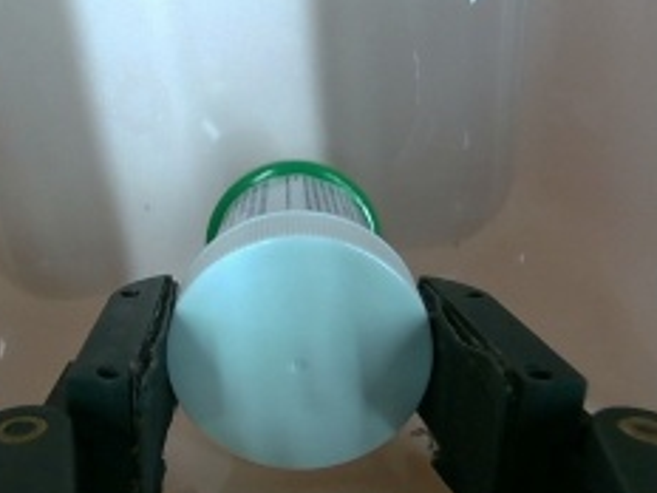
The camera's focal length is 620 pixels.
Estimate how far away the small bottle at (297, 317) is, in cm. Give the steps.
Physical size ≈ 3.4 cm
Edge pixels: (190, 270), (429, 375)
Size in the image = √((429 − 190)² + (375 − 270)²) = 261 px
Depth = focal length × physical size / size in the image = 620 × 3.4 / 261 = 8.1 cm
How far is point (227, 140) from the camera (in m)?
0.159
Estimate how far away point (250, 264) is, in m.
0.075
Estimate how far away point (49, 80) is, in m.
0.149
